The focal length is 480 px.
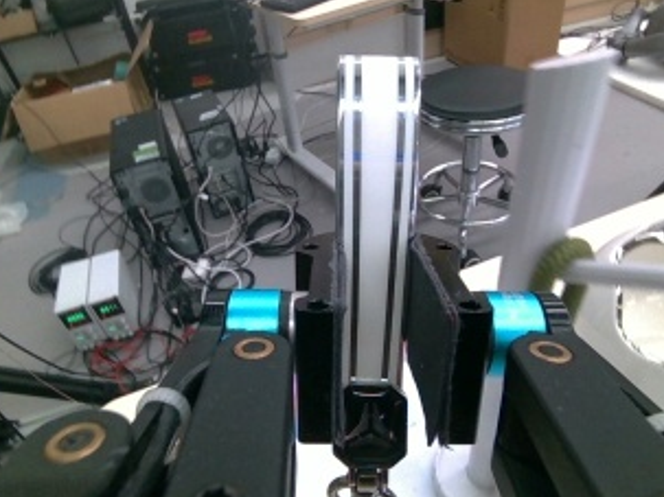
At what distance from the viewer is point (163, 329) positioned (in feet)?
4.24

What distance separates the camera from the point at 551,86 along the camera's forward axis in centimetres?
12.5

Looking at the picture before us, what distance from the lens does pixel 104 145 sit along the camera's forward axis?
7.161 feet

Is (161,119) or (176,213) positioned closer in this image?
(176,213)

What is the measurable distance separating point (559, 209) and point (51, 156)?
249.0 cm

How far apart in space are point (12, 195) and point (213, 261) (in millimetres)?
1184

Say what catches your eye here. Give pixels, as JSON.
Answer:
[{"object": "white strip", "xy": [378, 209]}]

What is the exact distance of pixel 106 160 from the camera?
7.048 ft

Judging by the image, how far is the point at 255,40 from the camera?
240.7 centimetres

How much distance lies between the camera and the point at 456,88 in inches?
45.39

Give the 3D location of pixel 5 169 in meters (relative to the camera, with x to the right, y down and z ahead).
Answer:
(-1.540, -0.372, 2.210)

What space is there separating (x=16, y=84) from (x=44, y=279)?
1.48 m

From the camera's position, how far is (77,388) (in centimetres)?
104.6

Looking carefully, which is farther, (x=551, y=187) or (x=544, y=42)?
(x=544, y=42)

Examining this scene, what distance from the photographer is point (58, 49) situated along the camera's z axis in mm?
2470

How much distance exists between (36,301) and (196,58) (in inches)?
58.33

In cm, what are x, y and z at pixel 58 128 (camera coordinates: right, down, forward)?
(-121.4, -53.4, 208.4)

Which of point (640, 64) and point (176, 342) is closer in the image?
point (176, 342)
